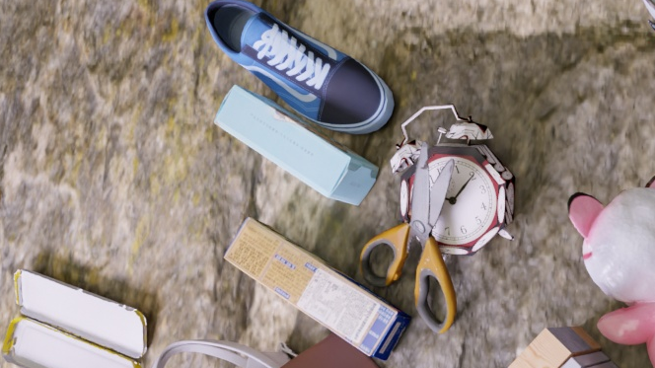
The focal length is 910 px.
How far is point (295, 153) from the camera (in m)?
0.96
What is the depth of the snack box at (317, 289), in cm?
96.4
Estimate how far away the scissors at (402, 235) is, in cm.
88.9
